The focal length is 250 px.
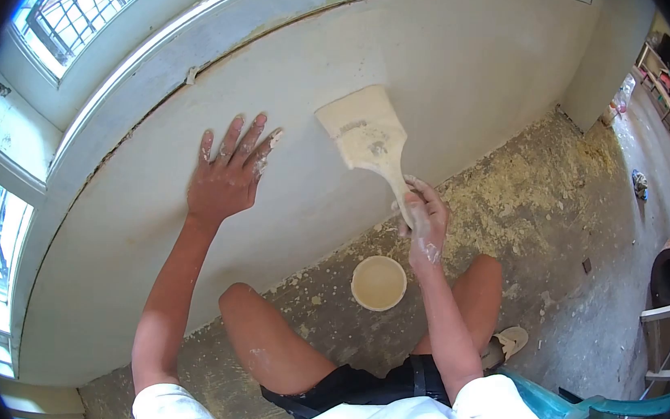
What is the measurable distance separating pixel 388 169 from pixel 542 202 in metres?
0.874

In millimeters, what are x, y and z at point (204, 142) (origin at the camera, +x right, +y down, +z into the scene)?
(-148, -77, 249)

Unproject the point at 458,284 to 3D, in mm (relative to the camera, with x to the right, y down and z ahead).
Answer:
(290, 175, 512)

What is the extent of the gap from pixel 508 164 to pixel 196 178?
104.4 cm

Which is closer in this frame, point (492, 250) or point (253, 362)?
point (253, 362)

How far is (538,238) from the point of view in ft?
2.317

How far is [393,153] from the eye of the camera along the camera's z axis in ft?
1.050

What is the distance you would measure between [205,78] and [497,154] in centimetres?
103.6

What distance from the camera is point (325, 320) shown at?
752 millimetres

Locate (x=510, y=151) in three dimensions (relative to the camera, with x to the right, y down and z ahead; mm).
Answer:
(740, -255, 844)

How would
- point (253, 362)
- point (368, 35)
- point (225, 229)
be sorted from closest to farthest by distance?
point (368, 35)
point (253, 362)
point (225, 229)

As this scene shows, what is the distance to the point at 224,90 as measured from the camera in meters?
0.221

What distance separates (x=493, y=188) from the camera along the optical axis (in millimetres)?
802

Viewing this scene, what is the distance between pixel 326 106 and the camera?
0.306 m

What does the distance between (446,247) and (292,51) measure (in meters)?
0.752

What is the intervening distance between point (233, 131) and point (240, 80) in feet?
0.202

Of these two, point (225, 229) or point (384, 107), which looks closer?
point (384, 107)

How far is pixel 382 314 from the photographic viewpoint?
732 mm

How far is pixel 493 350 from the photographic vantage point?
0.585 meters

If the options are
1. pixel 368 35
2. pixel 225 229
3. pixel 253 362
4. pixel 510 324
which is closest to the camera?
pixel 368 35

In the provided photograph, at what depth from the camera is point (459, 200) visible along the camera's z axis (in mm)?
813

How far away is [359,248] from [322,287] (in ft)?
0.584

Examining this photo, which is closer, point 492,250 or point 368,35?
point 368,35
